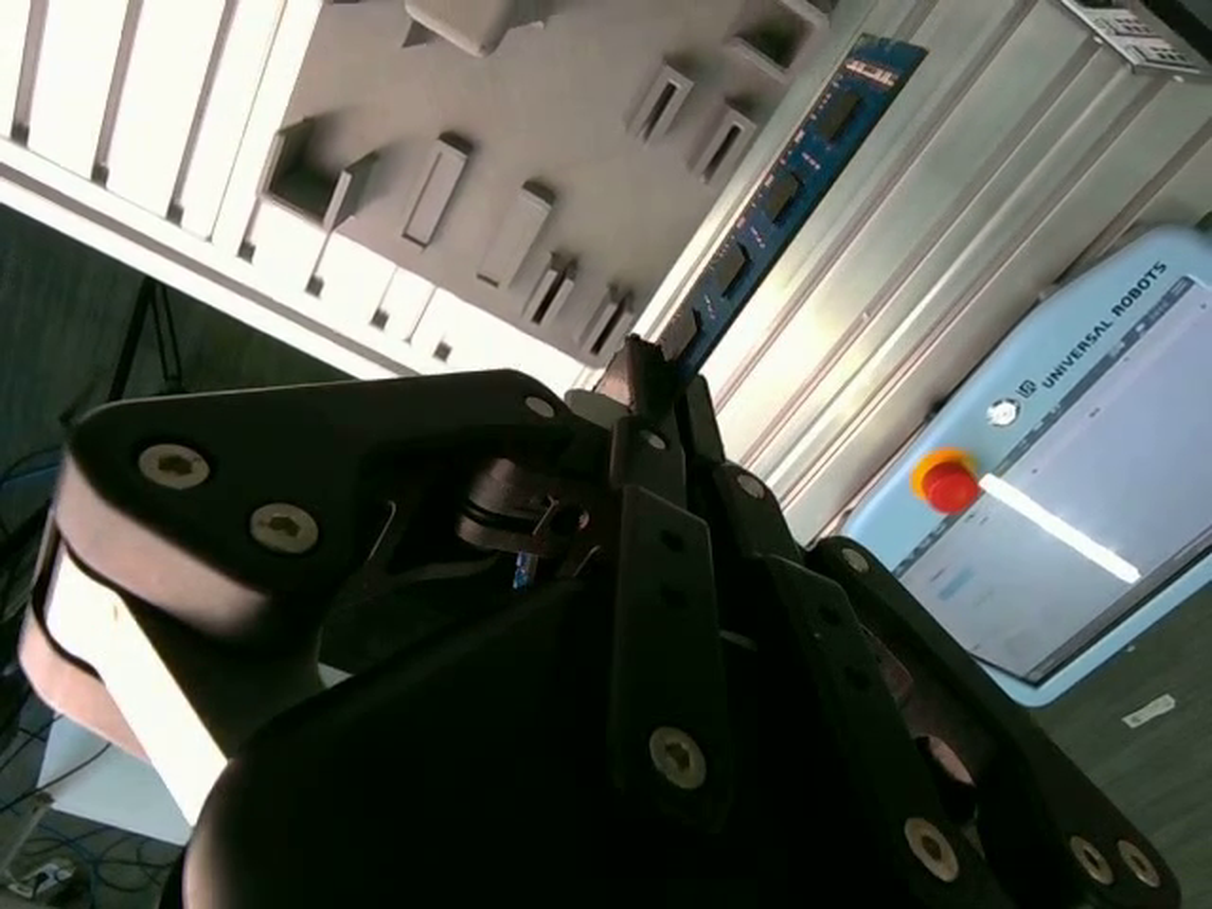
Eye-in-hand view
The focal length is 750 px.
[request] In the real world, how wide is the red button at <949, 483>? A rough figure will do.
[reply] Just about 1 inch.
